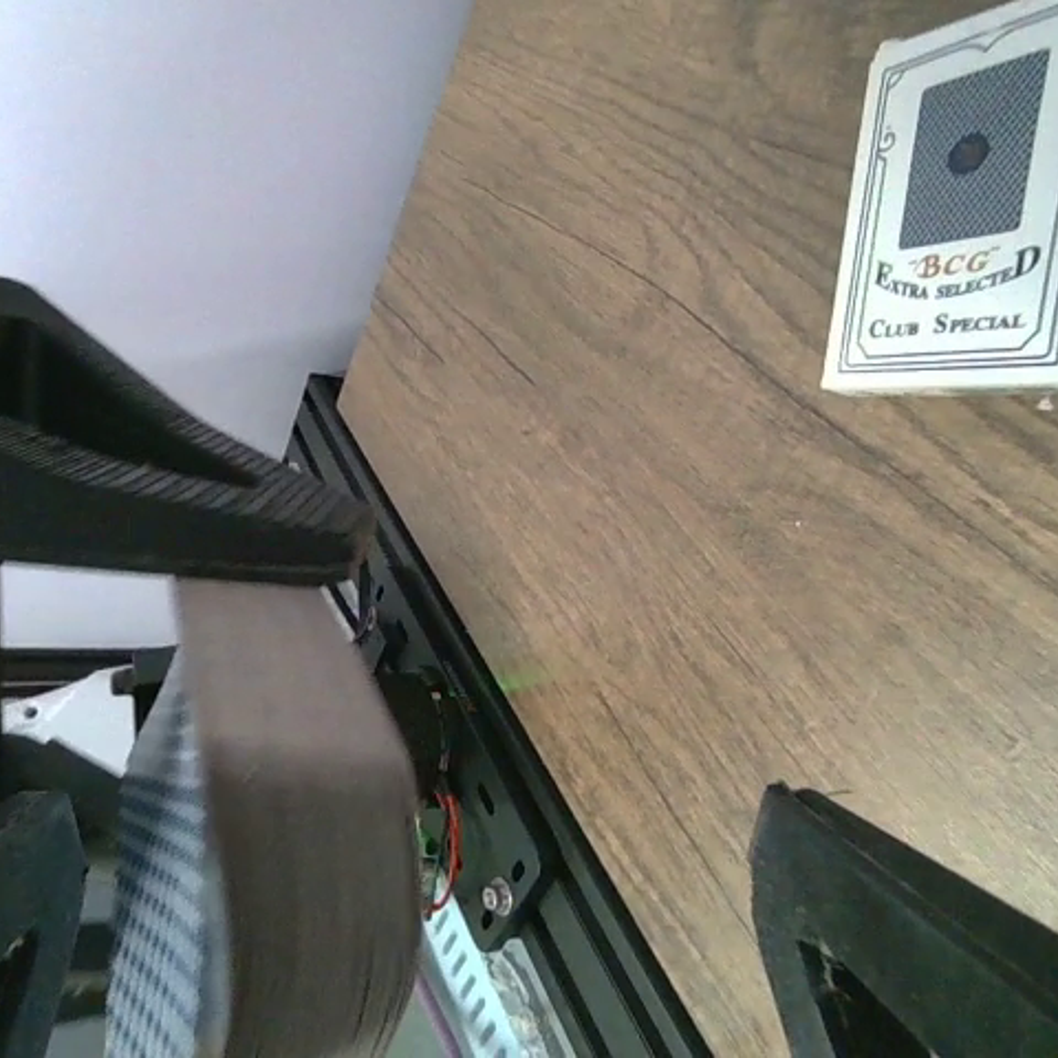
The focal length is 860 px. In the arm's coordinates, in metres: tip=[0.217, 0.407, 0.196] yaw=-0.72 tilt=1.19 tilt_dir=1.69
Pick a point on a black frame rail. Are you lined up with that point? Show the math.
Black frame rail: at (613, 997)
Spot straight below the gripper: right of the image
Gap right in the image ≈ -0.183 m
Gap up in the image ≈ -0.085 m
Image right, in the arm's axes = (cos(yaw), sin(yaw)) = (cos(-0.72), sin(-0.72)) = (0.752, -0.659)
Image up, in the arm's axes = (-sin(yaw), cos(yaw)) = (0.659, 0.752)
Move = gap right × image right + gap up × image up = -0.183 × (0.752, -0.659) + (-0.085) × (0.659, 0.752) = (-0.194, 0.057) m
New position = tip + move = (0.217, 0.407) + (-0.194, 0.057) = (0.023, 0.464) m
Distance to move = √((-0.194)² + 0.057²) = 0.202 m
Lined up (within 0.02 m)? 0.202 ≥ 0.02, so no
